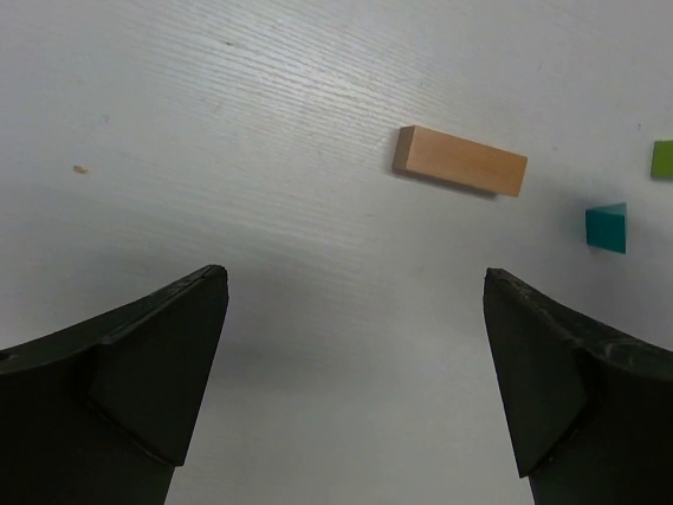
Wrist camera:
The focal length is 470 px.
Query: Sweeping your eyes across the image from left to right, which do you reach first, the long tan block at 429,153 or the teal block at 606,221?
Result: the long tan block
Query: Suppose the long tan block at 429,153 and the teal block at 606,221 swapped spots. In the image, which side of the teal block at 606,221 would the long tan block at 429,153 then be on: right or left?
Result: right
